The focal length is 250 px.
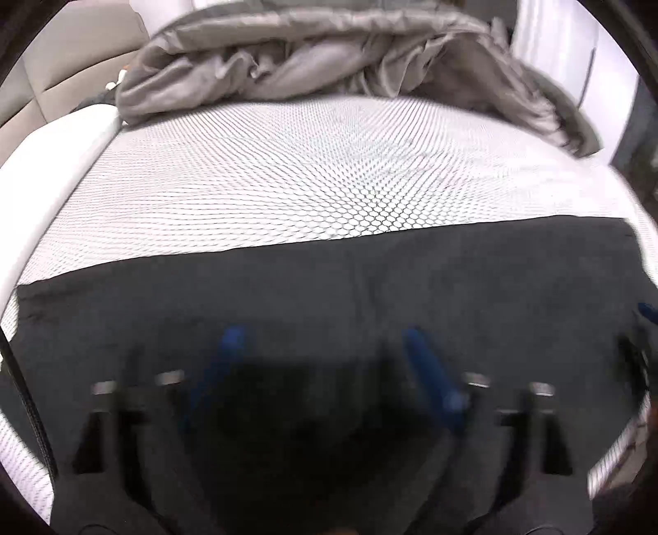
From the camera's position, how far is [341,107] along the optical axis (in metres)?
0.423

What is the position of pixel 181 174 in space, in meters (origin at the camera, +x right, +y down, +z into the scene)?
(-0.170, -0.107, 0.264)

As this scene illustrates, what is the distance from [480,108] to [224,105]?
26.86 inches

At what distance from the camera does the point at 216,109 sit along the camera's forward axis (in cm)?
43.3

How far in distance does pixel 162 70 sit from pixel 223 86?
0.530ft

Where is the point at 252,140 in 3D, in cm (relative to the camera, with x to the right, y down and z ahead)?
(-9.7, -17.1, 32.0)

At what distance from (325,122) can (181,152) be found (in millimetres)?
227

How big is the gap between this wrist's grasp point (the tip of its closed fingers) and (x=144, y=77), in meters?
0.644

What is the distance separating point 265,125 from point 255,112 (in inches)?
3.36

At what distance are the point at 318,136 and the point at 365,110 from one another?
174 millimetres

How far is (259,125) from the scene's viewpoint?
14.11 inches

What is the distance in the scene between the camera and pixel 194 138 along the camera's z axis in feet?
1.112

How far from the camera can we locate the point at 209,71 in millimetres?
389

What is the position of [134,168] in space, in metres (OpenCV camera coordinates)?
(-0.285, -0.143, 0.291)

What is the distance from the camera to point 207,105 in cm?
46.1

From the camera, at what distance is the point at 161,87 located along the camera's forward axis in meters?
0.385

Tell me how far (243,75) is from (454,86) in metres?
0.530

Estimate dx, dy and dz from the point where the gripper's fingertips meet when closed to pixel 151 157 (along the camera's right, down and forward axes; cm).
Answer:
(-26.8, -20.0, 17.9)

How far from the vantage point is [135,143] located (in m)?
0.360

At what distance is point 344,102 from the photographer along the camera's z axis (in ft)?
1.480
